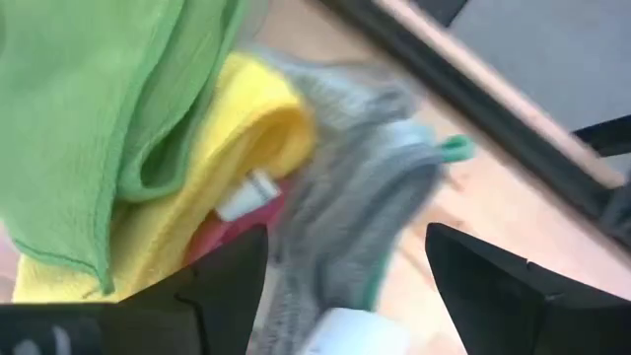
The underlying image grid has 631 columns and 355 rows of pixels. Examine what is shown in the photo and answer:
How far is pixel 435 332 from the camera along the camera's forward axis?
251 mm

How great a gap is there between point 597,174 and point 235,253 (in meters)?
0.286

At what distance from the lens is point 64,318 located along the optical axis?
35 mm

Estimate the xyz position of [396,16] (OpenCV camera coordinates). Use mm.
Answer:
(64, -130, 254)

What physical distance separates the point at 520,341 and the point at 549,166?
0.232m

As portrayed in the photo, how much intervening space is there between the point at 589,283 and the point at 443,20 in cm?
23.8

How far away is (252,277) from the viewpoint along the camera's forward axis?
0.286 feet

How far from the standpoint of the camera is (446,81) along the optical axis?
9.72 inches

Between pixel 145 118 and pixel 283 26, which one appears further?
pixel 283 26

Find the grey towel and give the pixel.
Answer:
(356, 169)

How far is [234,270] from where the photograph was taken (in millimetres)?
74

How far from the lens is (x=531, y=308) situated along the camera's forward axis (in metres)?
0.061

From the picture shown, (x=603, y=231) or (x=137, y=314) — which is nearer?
(x=137, y=314)

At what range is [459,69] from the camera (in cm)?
24.5

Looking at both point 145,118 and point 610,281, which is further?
point 610,281

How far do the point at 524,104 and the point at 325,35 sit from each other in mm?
167

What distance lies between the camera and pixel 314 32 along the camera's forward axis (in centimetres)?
26.6

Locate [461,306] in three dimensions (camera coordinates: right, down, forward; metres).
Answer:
(0.038, 0.034, 0.084)
